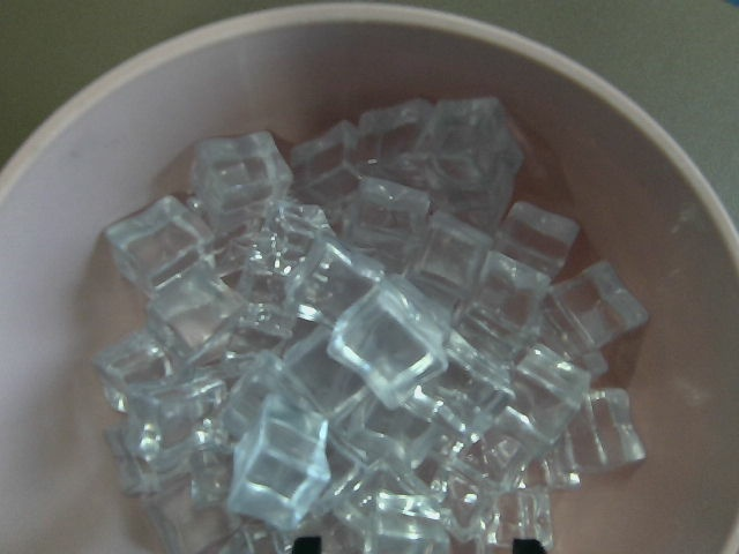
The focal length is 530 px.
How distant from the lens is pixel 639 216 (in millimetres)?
141

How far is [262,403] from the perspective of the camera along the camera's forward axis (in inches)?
6.23

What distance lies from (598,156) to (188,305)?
124 mm

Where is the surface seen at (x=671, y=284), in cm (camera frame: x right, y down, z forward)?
(8.2, 0.2, 14.5)

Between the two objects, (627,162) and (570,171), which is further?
(570,171)

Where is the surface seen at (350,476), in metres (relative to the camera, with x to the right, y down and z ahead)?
(-0.006, 0.063, 0.168)

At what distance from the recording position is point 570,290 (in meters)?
0.165

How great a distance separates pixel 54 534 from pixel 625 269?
0.185m

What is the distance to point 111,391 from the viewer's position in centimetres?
17.3

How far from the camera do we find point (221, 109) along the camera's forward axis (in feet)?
0.470

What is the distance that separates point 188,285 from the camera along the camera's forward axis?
166 millimetres

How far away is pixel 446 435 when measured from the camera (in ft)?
0.547

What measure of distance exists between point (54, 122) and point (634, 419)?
0.587 feet

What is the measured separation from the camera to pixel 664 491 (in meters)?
0.156

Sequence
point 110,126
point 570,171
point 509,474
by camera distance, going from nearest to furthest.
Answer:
point 110,126 → point 570,171 → point 509,474

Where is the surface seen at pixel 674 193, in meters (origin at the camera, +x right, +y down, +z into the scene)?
(0.070, -0.019, 0.123)

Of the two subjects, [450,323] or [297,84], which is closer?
[297,84]

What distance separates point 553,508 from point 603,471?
0.077 ft

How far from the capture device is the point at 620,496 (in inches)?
6.69

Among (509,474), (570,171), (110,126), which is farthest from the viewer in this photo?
(509,474)

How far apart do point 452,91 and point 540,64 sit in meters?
0.031

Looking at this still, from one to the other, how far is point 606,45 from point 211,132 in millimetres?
151

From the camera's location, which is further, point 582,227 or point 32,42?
point 32,42
